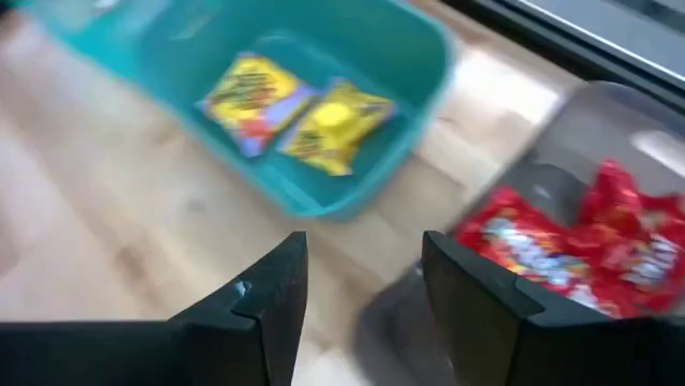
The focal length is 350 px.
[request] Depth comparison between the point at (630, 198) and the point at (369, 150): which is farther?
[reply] The point at (369, 150)
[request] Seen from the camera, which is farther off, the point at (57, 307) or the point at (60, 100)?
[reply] The point at (60, 100)
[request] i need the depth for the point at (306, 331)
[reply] 0.239 m
